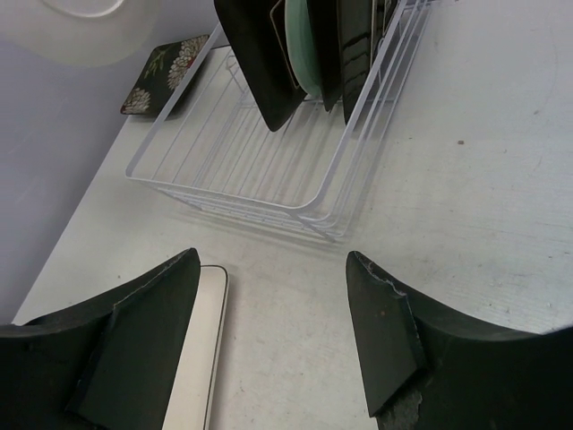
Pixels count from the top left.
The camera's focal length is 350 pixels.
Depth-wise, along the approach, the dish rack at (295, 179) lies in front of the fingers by 10.2in.
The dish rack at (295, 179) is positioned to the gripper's right.
